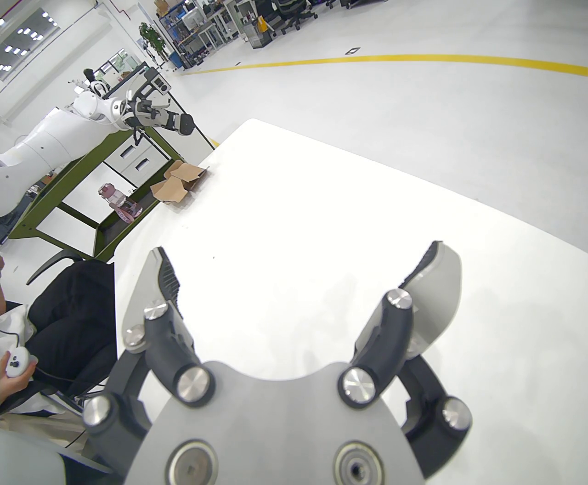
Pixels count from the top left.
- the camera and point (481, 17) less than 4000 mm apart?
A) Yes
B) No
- A
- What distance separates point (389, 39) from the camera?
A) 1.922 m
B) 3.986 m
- A
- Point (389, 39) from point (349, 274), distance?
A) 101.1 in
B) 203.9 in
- A
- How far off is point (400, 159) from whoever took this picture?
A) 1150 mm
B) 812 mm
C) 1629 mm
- A
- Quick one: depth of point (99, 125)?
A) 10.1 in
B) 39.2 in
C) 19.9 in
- C
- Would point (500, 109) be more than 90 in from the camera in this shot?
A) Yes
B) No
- B
